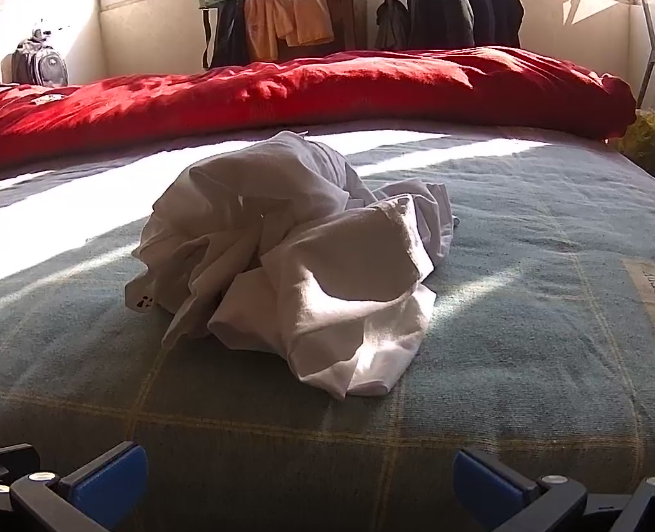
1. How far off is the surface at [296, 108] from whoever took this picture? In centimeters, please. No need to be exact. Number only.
90
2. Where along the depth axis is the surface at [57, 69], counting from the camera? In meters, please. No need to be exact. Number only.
1.76
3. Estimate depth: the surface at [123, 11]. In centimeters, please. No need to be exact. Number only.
230
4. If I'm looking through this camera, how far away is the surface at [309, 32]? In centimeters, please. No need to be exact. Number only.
186
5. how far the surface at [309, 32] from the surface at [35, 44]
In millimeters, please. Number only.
1226
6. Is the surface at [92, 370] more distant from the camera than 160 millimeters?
Yes.
